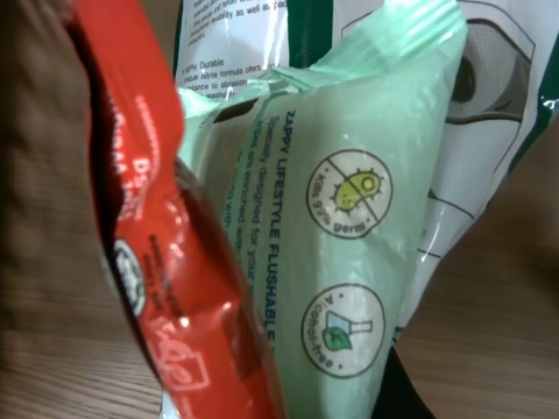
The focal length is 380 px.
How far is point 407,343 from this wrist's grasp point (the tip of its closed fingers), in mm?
153

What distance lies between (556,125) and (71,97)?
0.285 m

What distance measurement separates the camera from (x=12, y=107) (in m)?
0.249

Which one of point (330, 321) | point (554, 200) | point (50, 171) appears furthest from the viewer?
point (50, 171)

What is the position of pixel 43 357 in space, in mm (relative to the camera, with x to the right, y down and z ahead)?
(-157, 99, 265)

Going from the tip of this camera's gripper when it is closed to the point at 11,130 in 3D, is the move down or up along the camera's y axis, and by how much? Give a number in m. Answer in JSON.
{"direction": "up", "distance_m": 0.083}

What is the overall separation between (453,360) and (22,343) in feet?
0.919

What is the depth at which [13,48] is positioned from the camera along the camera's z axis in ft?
0.804

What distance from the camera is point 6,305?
26.5cm

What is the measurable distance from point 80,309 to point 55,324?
22 mm

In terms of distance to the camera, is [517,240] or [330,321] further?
[517,240]

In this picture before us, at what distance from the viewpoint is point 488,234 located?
0.208 meters

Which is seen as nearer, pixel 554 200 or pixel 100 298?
pixel 554 200

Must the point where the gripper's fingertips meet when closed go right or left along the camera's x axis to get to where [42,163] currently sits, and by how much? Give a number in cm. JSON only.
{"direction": "left", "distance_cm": 15.6}

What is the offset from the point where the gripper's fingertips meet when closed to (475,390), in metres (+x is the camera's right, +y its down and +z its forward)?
(0.112, 0.076, 0.123)

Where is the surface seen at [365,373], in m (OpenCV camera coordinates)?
(0.016, 0.030, 0.069)

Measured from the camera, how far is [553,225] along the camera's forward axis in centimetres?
20.1

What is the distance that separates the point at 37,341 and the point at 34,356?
11mm

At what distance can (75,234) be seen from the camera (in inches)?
9.88

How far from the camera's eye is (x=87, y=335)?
25.8 centimetres

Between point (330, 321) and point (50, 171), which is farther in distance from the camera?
point (50, 171)

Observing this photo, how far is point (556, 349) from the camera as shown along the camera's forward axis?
8.17 inches

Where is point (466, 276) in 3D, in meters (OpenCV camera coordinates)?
(0.110, 0.039, 0.212)

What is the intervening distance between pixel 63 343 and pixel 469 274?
10.38 inches

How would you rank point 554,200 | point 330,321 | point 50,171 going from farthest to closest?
point 50,171 → point 554,200 → point 330,321

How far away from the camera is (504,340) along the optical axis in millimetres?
212

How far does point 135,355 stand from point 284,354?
0.216 metres
